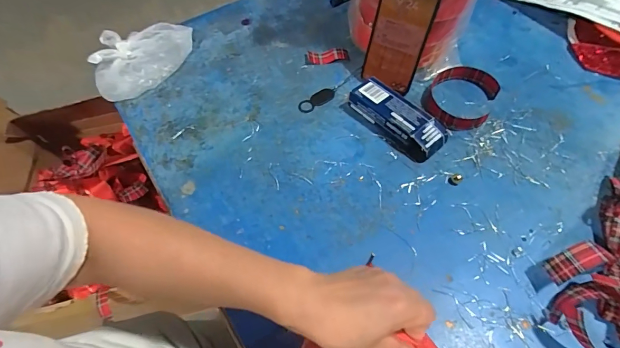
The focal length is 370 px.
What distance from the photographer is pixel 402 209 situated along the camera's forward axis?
461 mm

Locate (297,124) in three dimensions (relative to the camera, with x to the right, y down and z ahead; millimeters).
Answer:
(-18, -73, 539)

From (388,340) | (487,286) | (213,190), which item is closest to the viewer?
(388,340)

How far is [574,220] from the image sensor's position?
0.447 m

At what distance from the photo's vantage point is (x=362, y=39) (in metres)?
0.597

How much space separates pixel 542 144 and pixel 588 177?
0.225 feet

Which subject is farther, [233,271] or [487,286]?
[487,286]

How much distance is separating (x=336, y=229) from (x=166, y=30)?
0.435m

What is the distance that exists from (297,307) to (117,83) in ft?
1.500

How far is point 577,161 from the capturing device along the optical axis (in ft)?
1.609

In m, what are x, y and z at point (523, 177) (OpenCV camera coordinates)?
(0.278, 0.005, 0.480)

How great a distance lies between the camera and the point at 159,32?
0.601 meters

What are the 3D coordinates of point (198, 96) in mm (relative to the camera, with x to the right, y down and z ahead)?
(-171, -119, 564)

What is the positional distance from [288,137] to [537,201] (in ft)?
1.093

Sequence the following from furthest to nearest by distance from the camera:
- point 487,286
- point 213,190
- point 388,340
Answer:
point 213,190 > point 487,286 > point 388,340

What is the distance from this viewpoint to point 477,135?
0.515m

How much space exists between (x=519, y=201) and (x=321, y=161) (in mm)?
254

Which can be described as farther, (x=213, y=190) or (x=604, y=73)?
(x=604, y=73)

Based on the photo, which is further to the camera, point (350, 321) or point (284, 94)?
point (284, 94)

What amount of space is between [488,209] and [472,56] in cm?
27.3

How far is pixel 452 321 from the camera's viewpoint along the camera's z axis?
15.34 inches

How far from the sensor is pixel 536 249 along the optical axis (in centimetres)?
42.7

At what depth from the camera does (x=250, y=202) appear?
473mm
